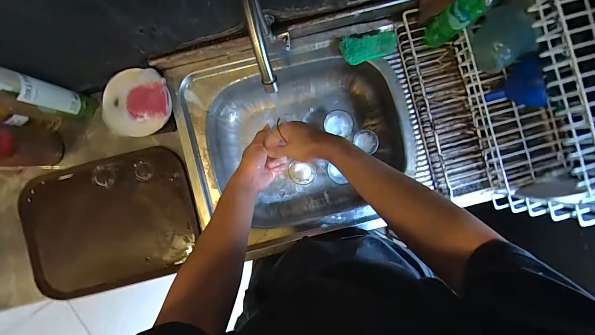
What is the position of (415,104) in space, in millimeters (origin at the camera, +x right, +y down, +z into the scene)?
(278, -149, 671)

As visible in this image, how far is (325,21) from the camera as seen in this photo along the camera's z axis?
61.1 cm

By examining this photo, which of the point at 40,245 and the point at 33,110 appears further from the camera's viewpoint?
the point at 40,245

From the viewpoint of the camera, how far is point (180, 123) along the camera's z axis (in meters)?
0.667

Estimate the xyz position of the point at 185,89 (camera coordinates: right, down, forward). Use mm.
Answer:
(-266, -186, 676)

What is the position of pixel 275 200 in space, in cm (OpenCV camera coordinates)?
(-6.1, 9.2, 79.3)

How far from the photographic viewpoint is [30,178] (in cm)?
68.7

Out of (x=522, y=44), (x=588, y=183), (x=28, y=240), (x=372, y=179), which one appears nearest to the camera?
(x=372, y=179)

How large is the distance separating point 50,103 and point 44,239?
351 millimetres

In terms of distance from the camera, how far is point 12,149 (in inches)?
23.06

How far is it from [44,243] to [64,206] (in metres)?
0.096

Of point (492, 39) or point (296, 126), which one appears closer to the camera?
point (296, 126)

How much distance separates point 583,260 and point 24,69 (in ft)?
4.225

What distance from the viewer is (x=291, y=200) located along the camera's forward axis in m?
0.796

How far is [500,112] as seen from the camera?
0.677 meters

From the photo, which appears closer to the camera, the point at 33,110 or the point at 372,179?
the point at 372,179

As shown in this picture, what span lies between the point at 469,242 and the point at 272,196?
0.547 m

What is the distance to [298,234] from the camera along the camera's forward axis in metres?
0.679

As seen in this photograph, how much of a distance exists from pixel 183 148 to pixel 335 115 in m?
0.391

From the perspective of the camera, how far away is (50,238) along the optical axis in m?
0.708

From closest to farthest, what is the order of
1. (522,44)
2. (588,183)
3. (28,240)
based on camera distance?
(588,183) → (522,44) → (28,240)

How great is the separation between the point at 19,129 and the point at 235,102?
0.461m

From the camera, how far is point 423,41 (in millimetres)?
673
